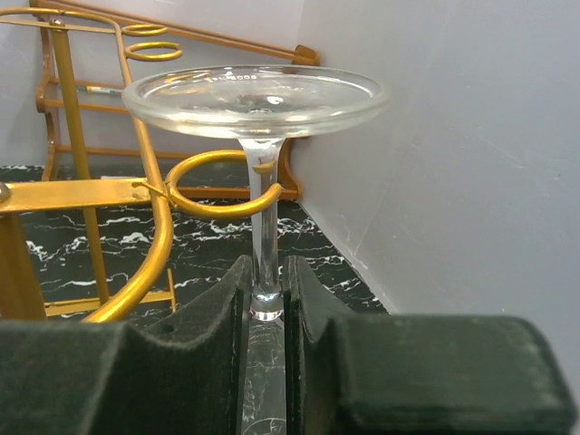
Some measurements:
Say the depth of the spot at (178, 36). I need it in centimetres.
68.5
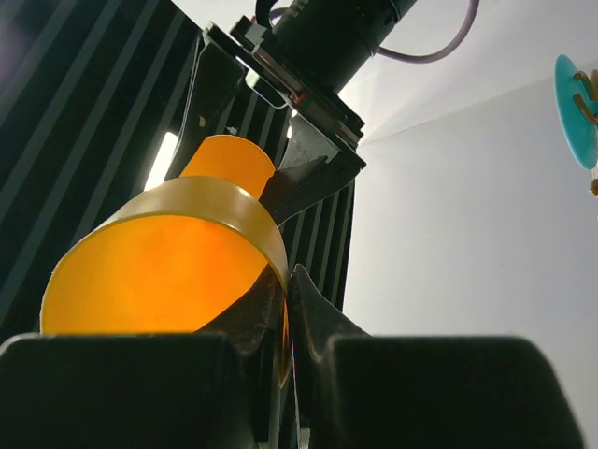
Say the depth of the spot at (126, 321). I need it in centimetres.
15.0
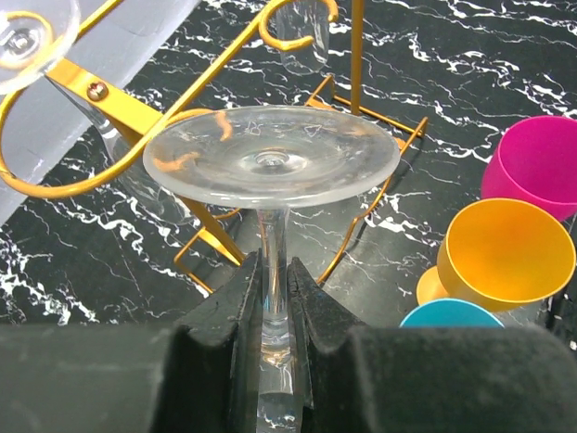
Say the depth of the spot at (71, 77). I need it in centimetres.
16.2
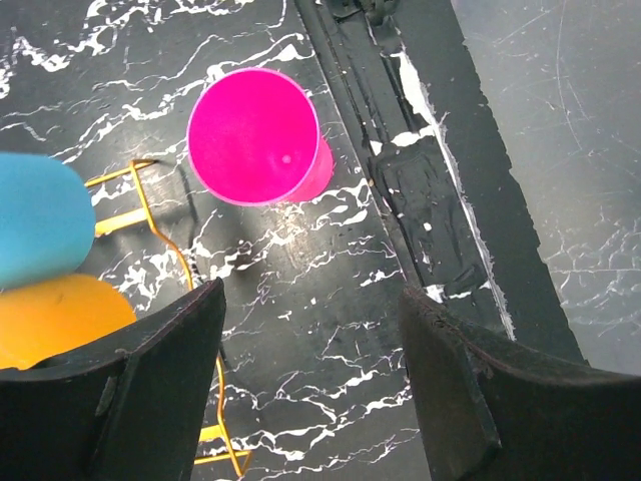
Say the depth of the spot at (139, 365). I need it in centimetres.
8.0
